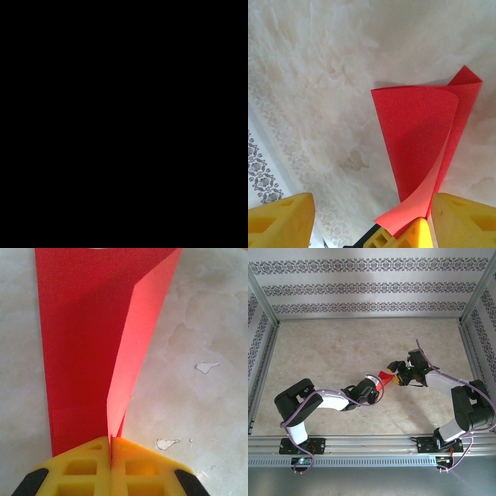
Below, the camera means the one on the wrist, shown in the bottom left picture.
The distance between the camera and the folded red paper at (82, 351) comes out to 4.1 in.
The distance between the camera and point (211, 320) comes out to 5.4 in.
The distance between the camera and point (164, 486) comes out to 2.3 in.
